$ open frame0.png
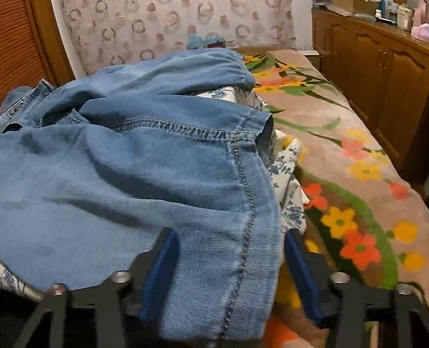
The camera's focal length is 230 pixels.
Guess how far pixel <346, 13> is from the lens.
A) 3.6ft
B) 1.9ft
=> A) 3.6ft
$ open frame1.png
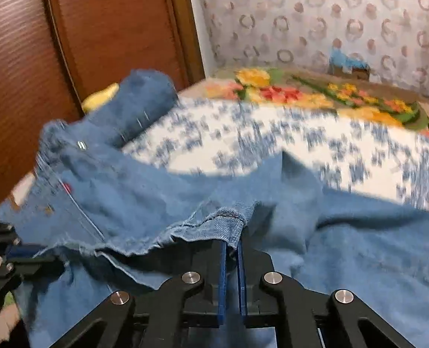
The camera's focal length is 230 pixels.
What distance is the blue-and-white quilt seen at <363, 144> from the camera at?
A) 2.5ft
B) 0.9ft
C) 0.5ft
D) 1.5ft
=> B) 0.9ft
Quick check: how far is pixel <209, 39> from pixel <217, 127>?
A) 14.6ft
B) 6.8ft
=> B) 6.8ft
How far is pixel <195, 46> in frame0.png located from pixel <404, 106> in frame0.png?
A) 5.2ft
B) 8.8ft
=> A) 5.2ft
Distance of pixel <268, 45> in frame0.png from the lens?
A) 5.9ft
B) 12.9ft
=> A) 5.9ft
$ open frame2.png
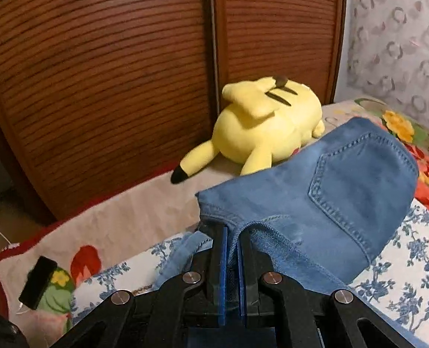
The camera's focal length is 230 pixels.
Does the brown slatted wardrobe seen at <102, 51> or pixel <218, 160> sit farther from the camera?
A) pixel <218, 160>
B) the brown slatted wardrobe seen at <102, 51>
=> A) pixel <218, 160>
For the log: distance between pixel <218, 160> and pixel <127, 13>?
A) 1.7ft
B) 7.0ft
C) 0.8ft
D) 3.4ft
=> A) 1.7ft
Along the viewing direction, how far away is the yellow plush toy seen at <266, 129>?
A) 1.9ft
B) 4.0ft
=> A) 1.9ft
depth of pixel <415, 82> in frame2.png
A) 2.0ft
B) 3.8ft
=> B) 3.8ft
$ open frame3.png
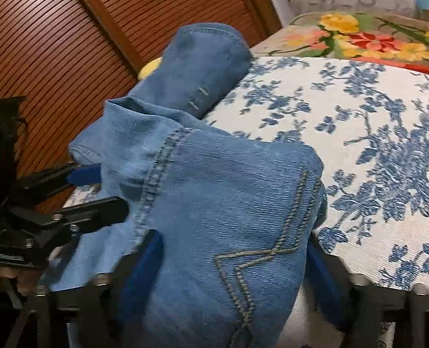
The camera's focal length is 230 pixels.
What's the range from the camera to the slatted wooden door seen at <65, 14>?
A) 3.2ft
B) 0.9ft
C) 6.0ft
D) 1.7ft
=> D) 1.7ft
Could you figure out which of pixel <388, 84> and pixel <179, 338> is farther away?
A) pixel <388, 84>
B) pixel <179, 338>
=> A) pixel <388, 84>
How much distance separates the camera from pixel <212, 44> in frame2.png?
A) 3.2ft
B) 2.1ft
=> B) 2.1ft
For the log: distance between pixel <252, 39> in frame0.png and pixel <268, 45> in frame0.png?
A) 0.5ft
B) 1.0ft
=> A) 0.5ft
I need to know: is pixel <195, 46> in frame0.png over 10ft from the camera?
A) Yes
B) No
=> B) No
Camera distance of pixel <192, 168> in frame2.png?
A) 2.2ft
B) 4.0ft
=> A) 2.2ft
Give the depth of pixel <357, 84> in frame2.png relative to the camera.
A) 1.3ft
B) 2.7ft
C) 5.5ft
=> C) 5.5ft
